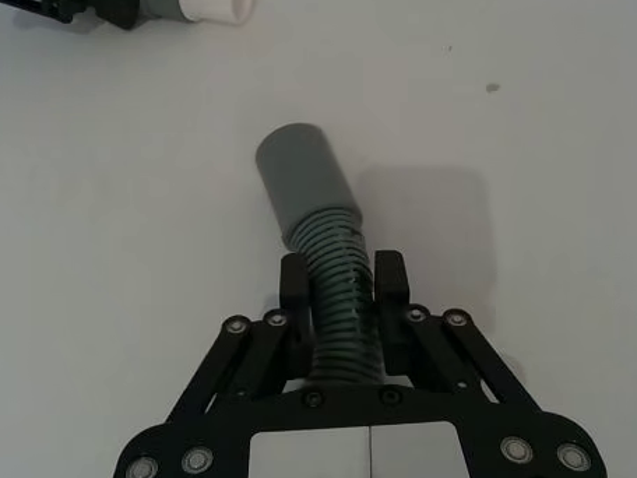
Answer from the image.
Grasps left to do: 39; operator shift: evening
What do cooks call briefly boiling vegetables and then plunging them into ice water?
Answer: Blanching
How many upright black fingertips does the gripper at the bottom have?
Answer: The gripper has two upright black fingertips.
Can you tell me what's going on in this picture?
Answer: A black gripper is positioned around a ridged, dark greenish-grey tube with a smooth grey end, over a pale surface, with part of another object at the top left.
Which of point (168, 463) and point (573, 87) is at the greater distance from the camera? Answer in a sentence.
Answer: Between point (168, 463) and point (573, 87), the more distant from the lens is point (573, 87).
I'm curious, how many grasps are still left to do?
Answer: 39 grasps
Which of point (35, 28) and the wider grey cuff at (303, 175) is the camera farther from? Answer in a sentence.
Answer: Between point (35, 28) and the wider grey cuff at (303, 175), the more distant from the lens is point (35, 28).
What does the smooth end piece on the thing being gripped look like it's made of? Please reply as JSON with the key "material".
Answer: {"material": "plastic"}
